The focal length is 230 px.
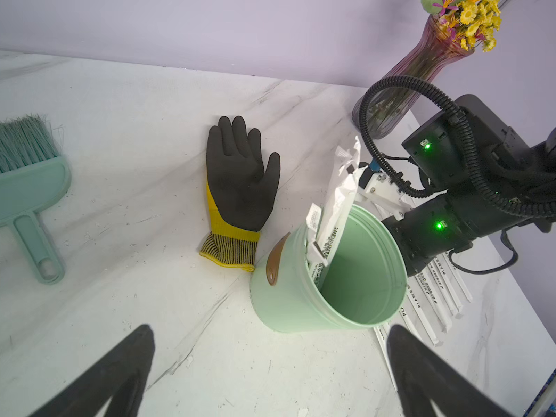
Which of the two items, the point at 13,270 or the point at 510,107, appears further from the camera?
the point at 510,107

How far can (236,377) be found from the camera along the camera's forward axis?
26.9cm

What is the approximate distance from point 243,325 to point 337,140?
0.392 metres

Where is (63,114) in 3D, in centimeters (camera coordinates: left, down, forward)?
(29.2, -12.0, 30.9)

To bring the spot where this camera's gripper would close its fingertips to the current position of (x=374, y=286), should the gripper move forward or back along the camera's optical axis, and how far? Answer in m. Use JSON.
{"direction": "forward", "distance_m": 0.141}

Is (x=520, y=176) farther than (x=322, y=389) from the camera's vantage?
No

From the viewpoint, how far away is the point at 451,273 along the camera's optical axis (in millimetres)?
480

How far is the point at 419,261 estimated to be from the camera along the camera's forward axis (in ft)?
0.892

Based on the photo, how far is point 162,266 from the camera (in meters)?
0.284

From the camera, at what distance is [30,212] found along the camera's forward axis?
0.248m

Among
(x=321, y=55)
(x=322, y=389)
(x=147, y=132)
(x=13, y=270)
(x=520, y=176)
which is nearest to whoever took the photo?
(x=520, y=176)

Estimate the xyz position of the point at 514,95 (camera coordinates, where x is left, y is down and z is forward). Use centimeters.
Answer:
(-55.2, -24.8, 55.5)

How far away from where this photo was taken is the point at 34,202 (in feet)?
0.835

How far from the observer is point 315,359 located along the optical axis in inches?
12.22

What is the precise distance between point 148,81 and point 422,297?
23.08 inches

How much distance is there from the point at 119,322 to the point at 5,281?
111 mm

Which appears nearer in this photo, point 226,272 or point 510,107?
point 226,272

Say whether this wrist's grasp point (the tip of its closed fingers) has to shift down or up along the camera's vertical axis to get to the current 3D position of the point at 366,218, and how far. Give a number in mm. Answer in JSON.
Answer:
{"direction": "up", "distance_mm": 41}

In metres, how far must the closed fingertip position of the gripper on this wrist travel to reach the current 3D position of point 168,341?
0.219

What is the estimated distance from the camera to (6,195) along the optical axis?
0.246m

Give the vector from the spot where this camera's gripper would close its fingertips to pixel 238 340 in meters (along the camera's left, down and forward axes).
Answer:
(0.046, 0.100, 0.189)

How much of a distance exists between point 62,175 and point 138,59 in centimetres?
24.5

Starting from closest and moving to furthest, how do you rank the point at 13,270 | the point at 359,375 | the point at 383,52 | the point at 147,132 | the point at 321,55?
1. the point at 13,270
2. the point at 359,375
3. the point at 147,132
4. the point at 321,55
5. the point at 383,52

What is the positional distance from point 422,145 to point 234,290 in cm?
26.6

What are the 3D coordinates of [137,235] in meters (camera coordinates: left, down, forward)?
(0.175, 0.031, 0.287)

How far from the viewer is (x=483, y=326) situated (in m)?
0.456

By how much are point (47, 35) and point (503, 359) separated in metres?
0.911
